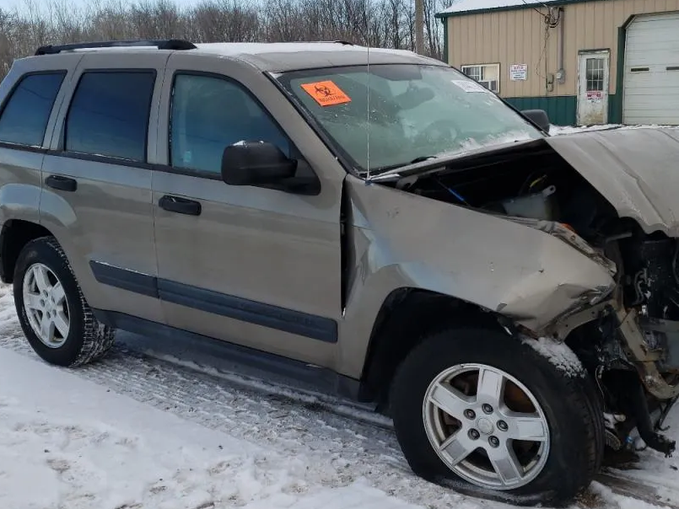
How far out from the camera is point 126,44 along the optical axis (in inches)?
192

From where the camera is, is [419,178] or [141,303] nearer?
[419,178]

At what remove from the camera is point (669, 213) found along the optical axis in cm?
305

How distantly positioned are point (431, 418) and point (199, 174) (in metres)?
1.67

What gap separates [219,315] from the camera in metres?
3.99

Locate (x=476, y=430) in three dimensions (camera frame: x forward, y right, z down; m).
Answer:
(3.16, 0.55, 0.71)

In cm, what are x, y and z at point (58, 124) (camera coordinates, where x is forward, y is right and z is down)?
(488, -164, -76)

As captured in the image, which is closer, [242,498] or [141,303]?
[242,498]

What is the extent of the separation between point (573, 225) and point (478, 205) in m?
0.42

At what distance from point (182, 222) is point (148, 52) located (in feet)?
3.37

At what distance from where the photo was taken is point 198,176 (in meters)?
3.98

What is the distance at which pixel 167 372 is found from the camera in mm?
4912

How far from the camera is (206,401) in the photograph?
4.41 meters

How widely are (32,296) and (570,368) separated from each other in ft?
11.9

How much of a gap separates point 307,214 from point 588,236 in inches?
47.6

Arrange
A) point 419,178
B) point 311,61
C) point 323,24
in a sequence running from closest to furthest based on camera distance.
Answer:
point 419,178 → point 311,61 → point 323,24

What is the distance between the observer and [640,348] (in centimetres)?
304

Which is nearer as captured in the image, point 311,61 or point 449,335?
point 449,335

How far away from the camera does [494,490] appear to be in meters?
3.18

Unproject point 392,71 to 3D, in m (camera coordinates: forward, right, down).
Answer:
(4.28, 0.29, -0.98)

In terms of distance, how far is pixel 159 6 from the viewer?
50.8 metres

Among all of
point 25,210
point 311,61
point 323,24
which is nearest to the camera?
point 311,61

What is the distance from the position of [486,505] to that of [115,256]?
2472 mm
